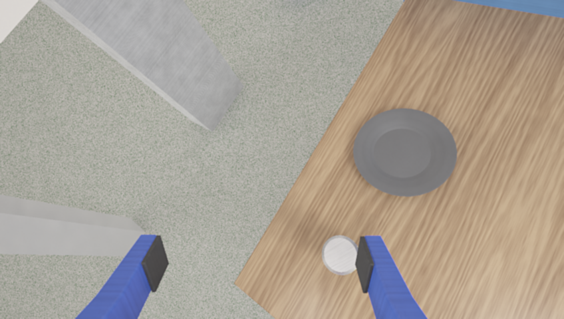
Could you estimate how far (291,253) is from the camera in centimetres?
52.3

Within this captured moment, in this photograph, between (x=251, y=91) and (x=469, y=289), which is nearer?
(x=469, y=289)

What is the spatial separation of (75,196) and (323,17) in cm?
216.7

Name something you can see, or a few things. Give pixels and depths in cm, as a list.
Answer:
- can (340, 254): 37.2 cm
- plate (405, 152): 52.2 cm

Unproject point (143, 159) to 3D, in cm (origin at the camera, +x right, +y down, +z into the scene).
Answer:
(-96.5, 0.2, 185.2)

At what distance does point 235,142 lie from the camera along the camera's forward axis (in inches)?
66.12

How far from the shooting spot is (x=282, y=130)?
1609 millimetres

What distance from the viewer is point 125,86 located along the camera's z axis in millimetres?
2185

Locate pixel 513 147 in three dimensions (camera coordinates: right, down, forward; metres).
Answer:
(0.413, -0.021, 0.475)

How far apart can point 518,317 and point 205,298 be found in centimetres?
134.5

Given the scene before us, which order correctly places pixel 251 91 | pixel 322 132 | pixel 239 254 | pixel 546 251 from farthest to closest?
1. pixel 251 91
2. pixel 322 132
3. pixel 239 254
4. pixel 546 251

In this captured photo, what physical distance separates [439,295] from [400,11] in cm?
61.8

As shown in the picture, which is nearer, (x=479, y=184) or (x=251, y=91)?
(x=479, y=184)

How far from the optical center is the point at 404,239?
0.475m

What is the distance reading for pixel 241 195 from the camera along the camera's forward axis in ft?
5.048

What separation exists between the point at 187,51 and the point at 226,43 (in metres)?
0.746

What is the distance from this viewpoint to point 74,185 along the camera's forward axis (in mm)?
1957

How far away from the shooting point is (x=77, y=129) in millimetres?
2172
